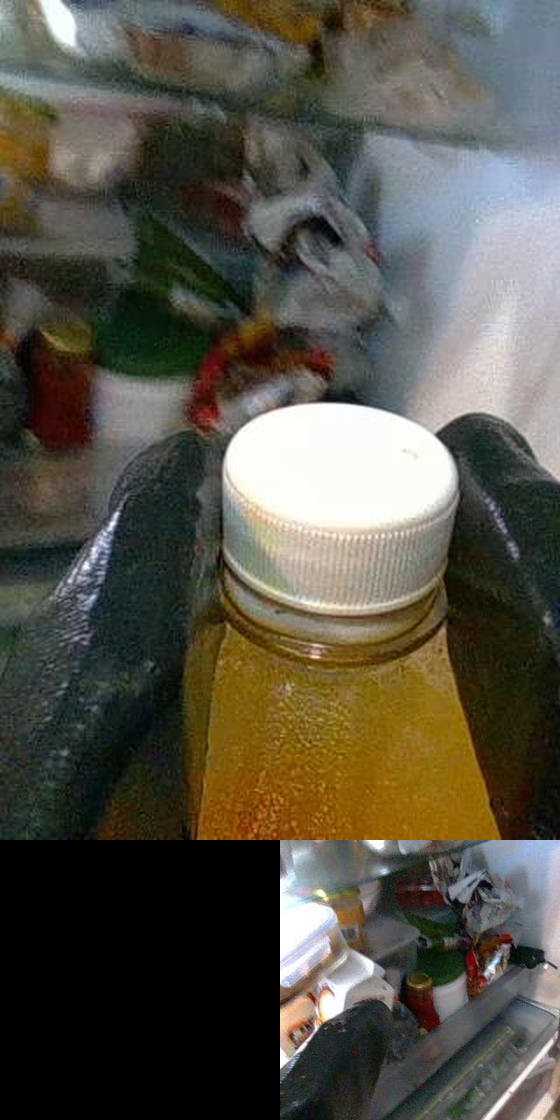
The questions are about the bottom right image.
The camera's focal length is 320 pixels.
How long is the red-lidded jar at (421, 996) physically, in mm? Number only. 91
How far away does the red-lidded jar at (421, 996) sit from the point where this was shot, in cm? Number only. 47.2
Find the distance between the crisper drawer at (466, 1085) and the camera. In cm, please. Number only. 56.0
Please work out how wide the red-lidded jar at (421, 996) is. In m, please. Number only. 0.041
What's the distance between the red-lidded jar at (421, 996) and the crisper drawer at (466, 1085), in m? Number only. 0.192
